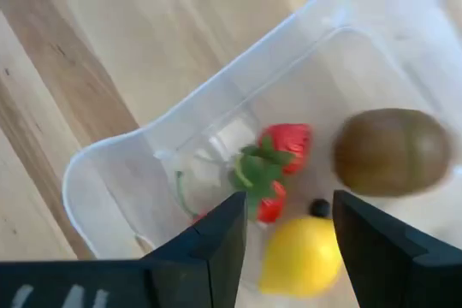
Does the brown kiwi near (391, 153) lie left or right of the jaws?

Right, as far as I can tell.

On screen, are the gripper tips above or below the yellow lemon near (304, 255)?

The gripper tips appear above the yellow lemon near (304, 255) in the frame.

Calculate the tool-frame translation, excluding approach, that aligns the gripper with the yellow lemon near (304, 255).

You'd move 10 millimeters to the right and 51 millimeters down.

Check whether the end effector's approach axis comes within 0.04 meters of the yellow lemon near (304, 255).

Nope.

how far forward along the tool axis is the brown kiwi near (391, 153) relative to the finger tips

39 millimeters or so.

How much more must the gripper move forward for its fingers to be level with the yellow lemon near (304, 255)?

Still 28 millimeters.

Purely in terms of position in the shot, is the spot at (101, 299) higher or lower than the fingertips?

In the shot, the spot at (101, 299) appears lower than the fingertips.

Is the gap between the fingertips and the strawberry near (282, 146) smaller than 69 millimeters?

Yep.

